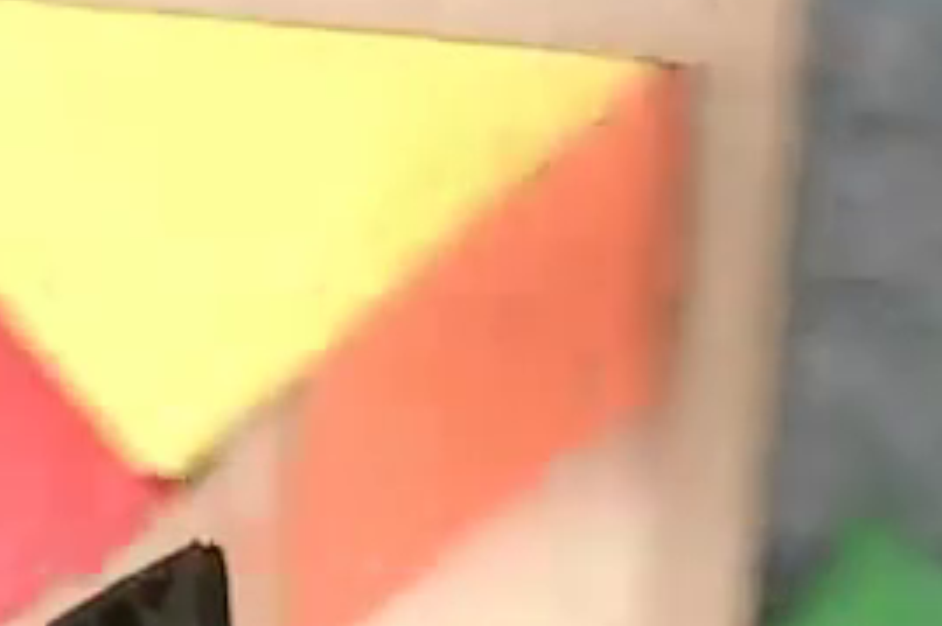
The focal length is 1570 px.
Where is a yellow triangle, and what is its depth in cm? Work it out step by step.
Position in the image: (180, 201)
Opposite edges: (140, 464), (184, 19)
Size in pixels = sqrt((184 - 140)^2 + (464 - 19)^2) = 447 px
Real size ≈ 4.7 cm
Depth = focal length * real size / size in pixels = 1570 * 4.7 / 447 = 16.5 cm
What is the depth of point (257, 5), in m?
0.166
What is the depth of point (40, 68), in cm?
16.7
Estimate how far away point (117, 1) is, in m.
0.166
